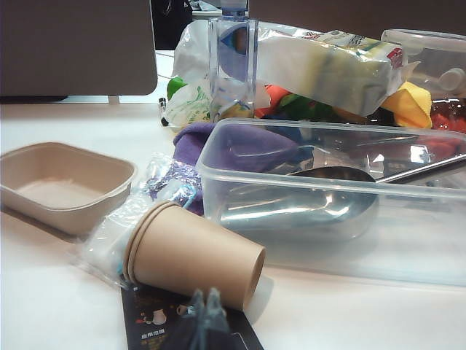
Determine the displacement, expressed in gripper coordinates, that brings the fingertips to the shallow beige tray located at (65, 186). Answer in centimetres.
22.3 to the left, 14.6 down, 31.2 forward
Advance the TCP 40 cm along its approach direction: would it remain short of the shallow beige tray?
Nope
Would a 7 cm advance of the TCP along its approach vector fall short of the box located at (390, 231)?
Yep
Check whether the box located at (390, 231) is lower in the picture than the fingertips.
Nope
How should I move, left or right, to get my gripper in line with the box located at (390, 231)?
right
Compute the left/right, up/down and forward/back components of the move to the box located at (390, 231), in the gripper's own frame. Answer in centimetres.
13.8 to the right, 10.1 down, 16.3 forward
